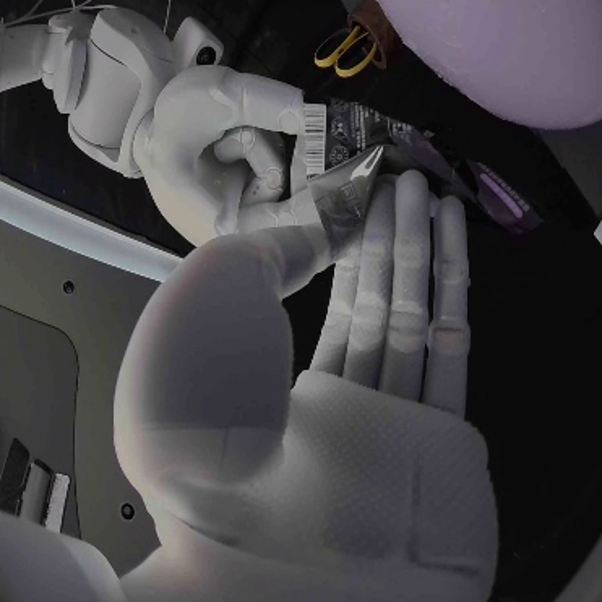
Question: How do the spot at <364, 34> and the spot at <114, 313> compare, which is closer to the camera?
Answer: the spot at <364, 34>

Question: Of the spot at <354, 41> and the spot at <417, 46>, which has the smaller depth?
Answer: the spot at <417, 46>

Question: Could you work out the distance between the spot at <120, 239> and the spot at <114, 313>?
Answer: around 443 mm

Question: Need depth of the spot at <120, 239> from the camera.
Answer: around 1196 mm

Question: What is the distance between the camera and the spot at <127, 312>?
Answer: around 1134 mm

